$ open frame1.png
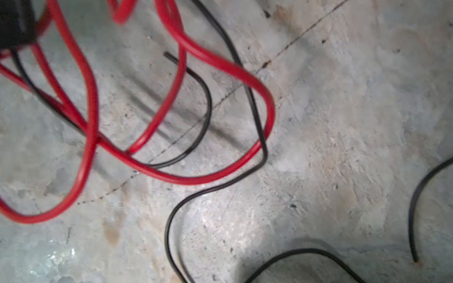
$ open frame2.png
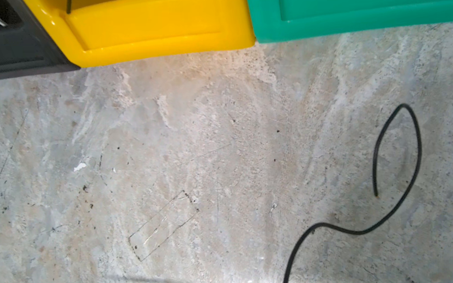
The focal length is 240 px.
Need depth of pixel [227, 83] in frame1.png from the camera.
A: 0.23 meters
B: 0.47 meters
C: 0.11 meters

C

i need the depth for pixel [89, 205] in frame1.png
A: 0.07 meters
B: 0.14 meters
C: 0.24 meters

B

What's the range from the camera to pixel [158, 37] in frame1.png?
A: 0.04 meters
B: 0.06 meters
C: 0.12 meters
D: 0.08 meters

C

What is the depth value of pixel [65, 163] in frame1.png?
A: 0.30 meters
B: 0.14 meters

B

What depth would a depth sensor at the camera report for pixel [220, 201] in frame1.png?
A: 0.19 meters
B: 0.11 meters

B

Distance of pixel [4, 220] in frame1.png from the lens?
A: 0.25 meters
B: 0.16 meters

B

